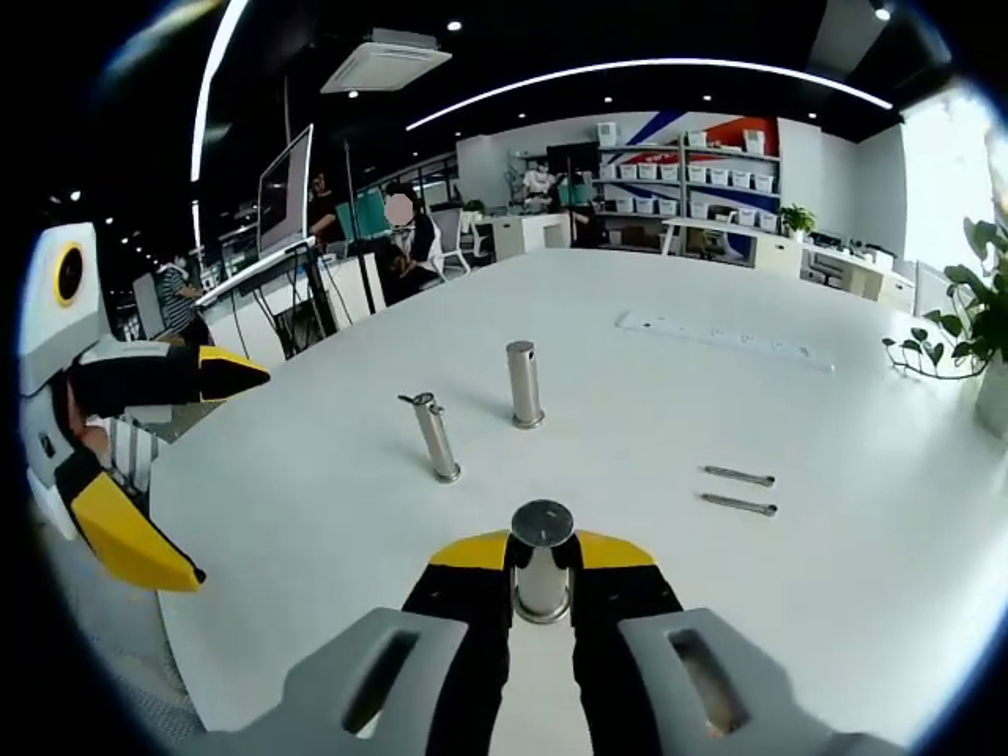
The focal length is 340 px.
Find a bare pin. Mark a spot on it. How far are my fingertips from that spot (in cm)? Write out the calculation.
Where the fingertips would meet: pixel (534, 539), depth ≈ 12.5 cm
Bare pin: pixel (523, 383), depth ≈ 23.8 cm
Forward = object depth − fingertip depth = 23.8 − 12.5 = 11.3 cm
Right of the fingertips ≈ -0.5 cm
Down from the fingertips ≈ -6.4 cm
Straight-line distance = √(forward² + right² + down²) = √(11.3² + (-0.5)² + (-6.4)²) = 13.0 cm
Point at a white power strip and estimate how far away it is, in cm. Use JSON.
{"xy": [725, 337], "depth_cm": 36.4}
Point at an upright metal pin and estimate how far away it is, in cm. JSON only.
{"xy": [544, 572], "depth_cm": 10.4}
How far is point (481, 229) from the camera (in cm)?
364.2
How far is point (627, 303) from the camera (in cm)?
49.7
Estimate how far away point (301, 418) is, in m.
0.294
